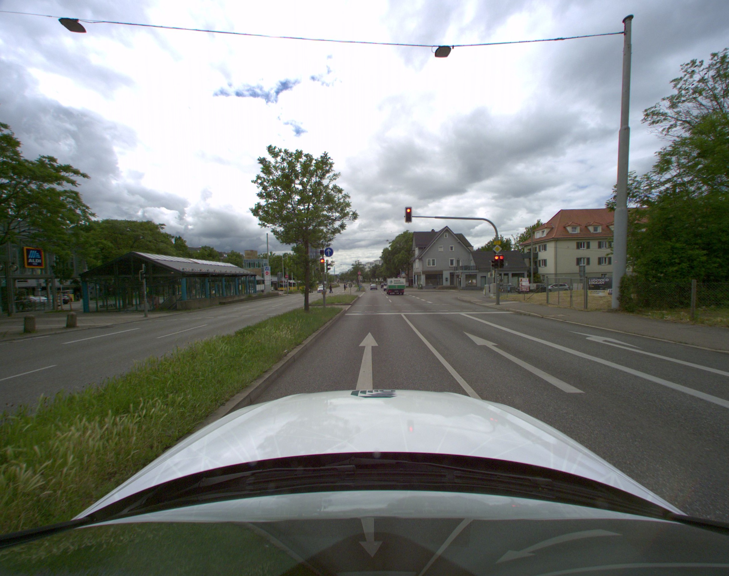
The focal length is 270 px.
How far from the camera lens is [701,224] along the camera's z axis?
1119cm

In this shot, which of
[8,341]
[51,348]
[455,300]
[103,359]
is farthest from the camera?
[455,300]

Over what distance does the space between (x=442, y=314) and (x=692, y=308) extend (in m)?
8.16

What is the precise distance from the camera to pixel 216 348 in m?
5.36

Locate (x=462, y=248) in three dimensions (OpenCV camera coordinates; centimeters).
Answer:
(1802, -722, 5287)

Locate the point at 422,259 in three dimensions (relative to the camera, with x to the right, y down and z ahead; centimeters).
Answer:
(1027, -517, 5298)

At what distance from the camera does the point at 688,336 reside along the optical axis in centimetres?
703

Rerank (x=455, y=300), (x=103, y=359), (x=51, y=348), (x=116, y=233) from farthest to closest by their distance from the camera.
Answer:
(x=116, y=233) → (x=455, y=300) → (x=51, y=348) → (x=103, y=359)

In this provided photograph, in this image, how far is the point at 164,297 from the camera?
29.8m

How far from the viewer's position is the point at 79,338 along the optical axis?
1041 centimetres

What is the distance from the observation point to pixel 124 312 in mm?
20180

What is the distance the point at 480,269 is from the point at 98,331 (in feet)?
160

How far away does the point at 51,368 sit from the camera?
19.6 feet

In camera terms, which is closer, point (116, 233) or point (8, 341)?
point (8, 341)

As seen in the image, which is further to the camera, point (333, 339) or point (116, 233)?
point (116, 233)

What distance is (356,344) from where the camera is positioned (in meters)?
7.19

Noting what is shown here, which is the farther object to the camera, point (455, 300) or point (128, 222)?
point (128, 222)

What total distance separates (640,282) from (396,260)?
5758 centimetres

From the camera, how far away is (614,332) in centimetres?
824

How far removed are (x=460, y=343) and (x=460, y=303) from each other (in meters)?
13.3

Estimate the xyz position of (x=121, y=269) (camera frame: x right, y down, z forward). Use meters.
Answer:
(-20.58, -1.43, 22.62)

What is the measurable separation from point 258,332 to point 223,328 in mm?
4915

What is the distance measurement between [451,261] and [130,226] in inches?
1886
